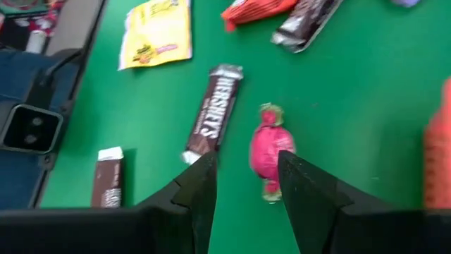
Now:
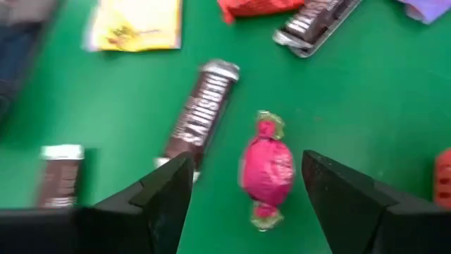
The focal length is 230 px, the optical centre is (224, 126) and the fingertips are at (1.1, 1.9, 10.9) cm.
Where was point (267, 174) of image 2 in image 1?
[270, 156]
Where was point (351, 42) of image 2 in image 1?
[342, 32]
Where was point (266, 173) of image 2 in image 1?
[270, 155]
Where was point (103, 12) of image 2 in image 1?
[129, 36]
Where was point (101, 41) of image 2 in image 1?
[128, 61]
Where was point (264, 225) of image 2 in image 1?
[273, 198]
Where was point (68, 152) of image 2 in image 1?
[112, 153]
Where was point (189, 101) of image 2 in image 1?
[203, 101]
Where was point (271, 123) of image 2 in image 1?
[272, 112]
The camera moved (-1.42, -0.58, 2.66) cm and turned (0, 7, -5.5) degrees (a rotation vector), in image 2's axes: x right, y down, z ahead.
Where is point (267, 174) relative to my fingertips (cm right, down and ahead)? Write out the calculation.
In image 1: (270, 156)
Lens distortion: small
Corrected for the turn = (270, 156) rotated by (0, -7, 5.5) degrees = (238, 158)
Shift in x = 238 - 267 = -29 px
Pixels from centre = 238 - 224 = 14 px
Depth = (focal length · move right - pixels from centre · move ahead) / shift = (230 · (-1.42) - 14 · 2.66) / (-29) = (-326.6 - 37.24) / (-29) = -363.84 / (-29) = 12.5 cm
Right of the camera = (x - centre x) · depth / focal length = (267 - 224) · 12.5 / 230 = 2.3 cm
Down from the camera = (y - centre y) · depth / focal length = (174 - 126) · 12.5 / 230 = 2.6 cm
Offset = (right, down, depth) - fingertips = (2.3, 2.6, 12.5) - (1.1, 1.9, 10.9) = (1.2, 0.7, 1.6) cm
Between the fingers? maybe
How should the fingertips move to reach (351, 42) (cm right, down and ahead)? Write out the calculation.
In image 1: (342, 32)
Lens distortion: small
Corrected for the turn = (342, 32) rotated by (0, -7, 5.5) degrees = (316, 47)
Shift in x = 316 - 351 = -35 px
Pixels from centre = 316 - 224 = 92 px
Depth = (focal length · move right - pixels from centre · move ahead) / shift = (230 · (-1.42) - 92 · 2.66) / (-35) = (-326.6 - 244.72) / (-35) = -571.32 / (-35) = 16.3 cm
Right of the camera = (x - centre x) · depth / focal length = (351 - 224) · 16.3 / 230 = 9.0 cm
Down from the camera = (y - centre y) · depth / focal length = (42 - 126) · 16.3 / 230 = -6.0 cm
Offset = (right, down, depth) - fingertips = (9.0, -6.0, 16.3) - (1.1, 1.9, 10.9) = (7.9, -7.9, 5.4) cm
Between the fingers? no
